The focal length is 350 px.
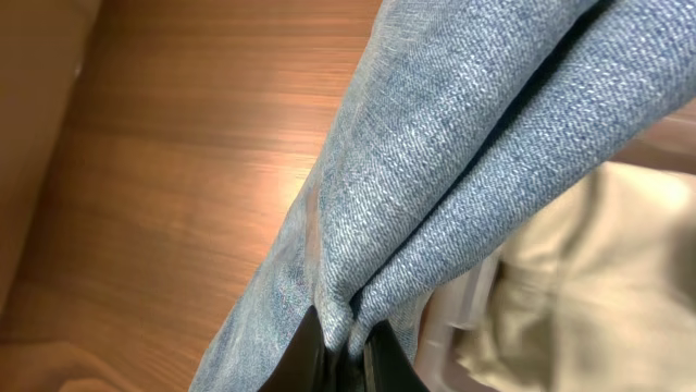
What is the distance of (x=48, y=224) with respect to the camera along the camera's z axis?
0.494m

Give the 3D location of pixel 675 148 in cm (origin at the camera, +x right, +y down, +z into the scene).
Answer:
(25.7, -3.8, 27.5)

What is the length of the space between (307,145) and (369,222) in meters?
0.336

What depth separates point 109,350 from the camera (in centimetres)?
43.4

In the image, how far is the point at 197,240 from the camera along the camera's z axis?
42.1 centimetres

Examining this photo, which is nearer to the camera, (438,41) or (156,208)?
(438,41)

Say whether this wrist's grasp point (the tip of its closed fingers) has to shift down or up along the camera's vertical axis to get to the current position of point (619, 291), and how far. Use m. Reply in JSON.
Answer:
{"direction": "down", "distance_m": 0.028}

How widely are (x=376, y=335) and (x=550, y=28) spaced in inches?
2.63

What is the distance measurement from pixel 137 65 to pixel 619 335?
60.3 centimetres

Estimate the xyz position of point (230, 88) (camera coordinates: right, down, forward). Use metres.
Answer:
(-0.150, -0.135, 0.441)

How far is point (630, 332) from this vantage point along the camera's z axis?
22.2 centimetres

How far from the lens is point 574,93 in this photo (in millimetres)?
64

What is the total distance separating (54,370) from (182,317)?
0.209 metres

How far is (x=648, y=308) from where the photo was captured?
22.1 centimetres

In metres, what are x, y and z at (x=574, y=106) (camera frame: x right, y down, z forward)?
(0.041, -0.017, 0.064)

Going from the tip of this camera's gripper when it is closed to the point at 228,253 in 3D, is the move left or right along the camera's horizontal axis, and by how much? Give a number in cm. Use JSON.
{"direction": "left", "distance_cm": 13.8}

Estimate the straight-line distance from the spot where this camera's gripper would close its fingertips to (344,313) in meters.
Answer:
0.019

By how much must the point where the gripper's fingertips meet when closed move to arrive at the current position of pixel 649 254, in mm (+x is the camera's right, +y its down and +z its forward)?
(195, 3, 130)

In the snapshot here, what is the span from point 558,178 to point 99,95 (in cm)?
60.6

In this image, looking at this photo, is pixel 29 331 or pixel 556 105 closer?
pixel 556 105

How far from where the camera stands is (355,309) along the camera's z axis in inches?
3.13

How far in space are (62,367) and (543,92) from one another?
610 mm

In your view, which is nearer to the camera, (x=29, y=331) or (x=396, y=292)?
(x=396, y=292)

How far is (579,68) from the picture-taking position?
0.064 meters

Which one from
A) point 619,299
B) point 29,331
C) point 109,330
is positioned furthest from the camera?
point 29,331

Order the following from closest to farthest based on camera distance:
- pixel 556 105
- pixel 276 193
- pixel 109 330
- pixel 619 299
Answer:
pixel 556 105 < pixel 619 299 < pixel 276 193 < pixel 109 330

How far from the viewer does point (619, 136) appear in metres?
0.064
